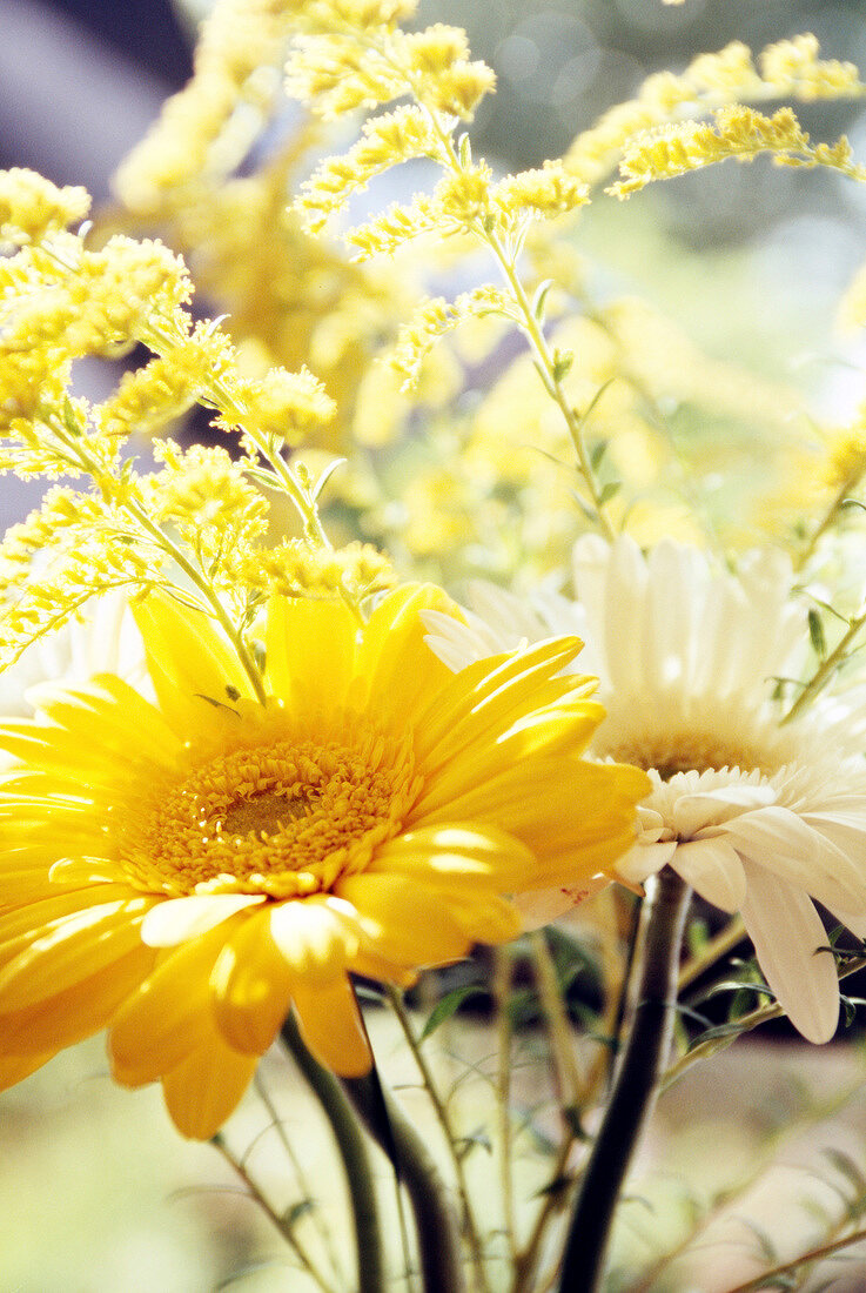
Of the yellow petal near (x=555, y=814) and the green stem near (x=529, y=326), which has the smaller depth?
yellow petal
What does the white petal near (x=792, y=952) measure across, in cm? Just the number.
1.1
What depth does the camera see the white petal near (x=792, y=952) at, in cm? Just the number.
22.0
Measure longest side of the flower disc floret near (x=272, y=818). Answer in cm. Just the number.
5.1
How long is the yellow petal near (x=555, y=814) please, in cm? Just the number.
3.0
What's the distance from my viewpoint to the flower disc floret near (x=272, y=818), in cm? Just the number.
24.4
